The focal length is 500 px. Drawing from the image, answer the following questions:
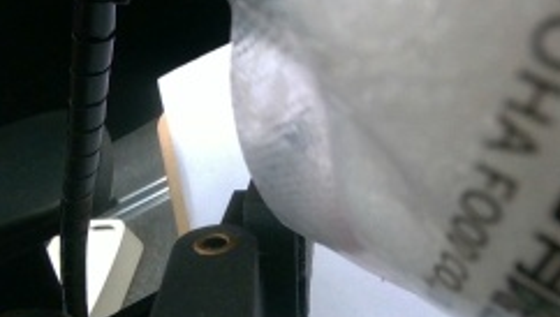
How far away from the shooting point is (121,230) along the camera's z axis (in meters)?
1.184

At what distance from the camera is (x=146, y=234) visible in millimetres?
1235

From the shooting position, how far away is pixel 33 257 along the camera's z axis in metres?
0.268

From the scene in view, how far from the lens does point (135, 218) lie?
1.279 meters

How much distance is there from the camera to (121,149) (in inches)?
57.48

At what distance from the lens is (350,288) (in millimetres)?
242

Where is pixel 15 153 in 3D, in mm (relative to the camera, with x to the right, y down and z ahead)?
(-141, -3, 287)

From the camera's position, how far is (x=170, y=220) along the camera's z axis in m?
1.244

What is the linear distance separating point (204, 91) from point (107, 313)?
0.869 metres

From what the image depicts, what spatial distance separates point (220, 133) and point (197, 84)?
0.202 feet

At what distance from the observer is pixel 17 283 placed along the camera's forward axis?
0.272 meters

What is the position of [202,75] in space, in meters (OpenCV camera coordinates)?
(-0.058, -0.064, 0.393)

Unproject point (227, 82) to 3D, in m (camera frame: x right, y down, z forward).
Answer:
(-0.037, -0.057, 0.377)

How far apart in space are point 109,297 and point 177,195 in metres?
0.882

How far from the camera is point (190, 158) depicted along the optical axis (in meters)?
0.345

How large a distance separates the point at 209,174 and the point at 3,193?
112mm

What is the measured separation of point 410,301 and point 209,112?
0.202 metres
